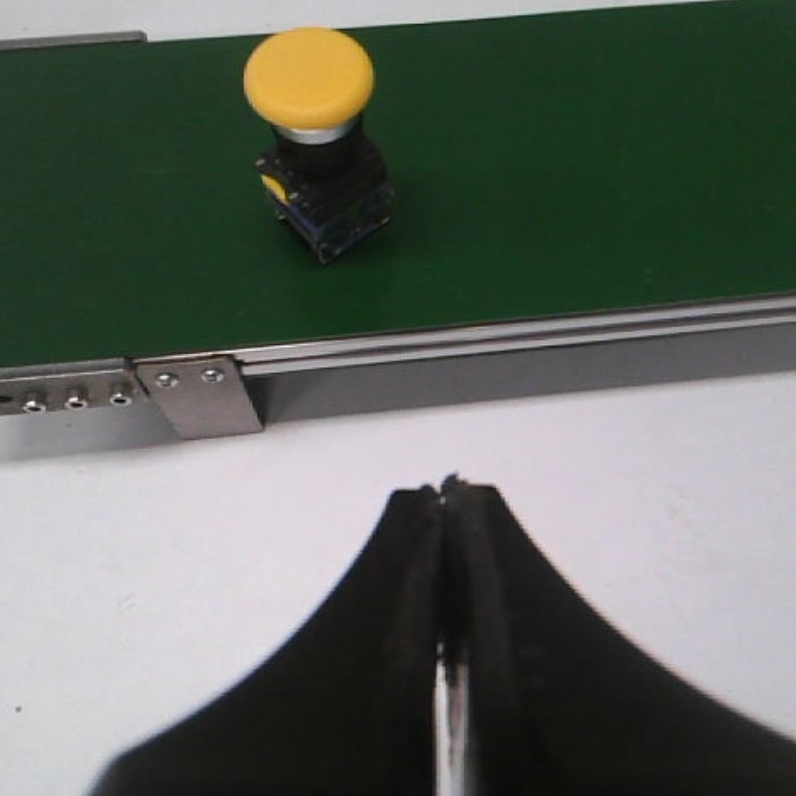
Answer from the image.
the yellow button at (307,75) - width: 0.038 m
